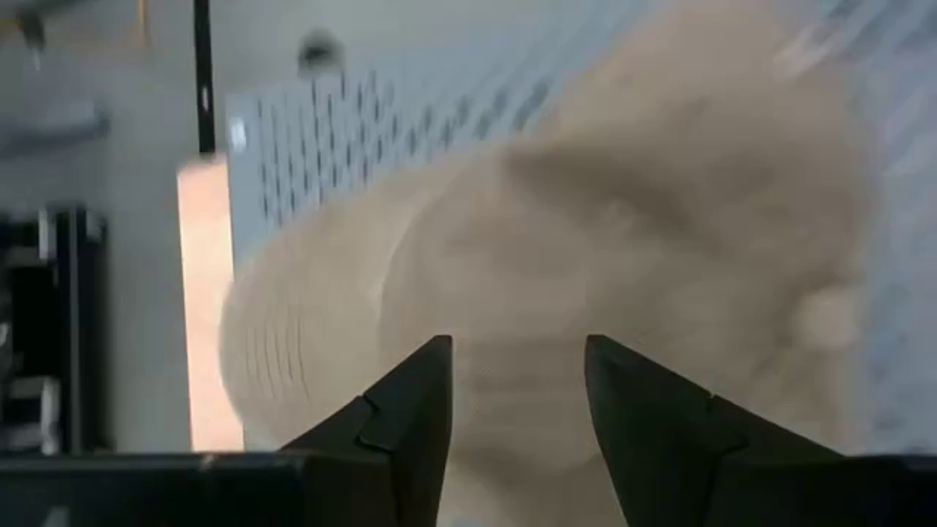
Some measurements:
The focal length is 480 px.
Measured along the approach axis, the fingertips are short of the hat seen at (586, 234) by 7.1 cm.
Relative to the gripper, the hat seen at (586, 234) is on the right.
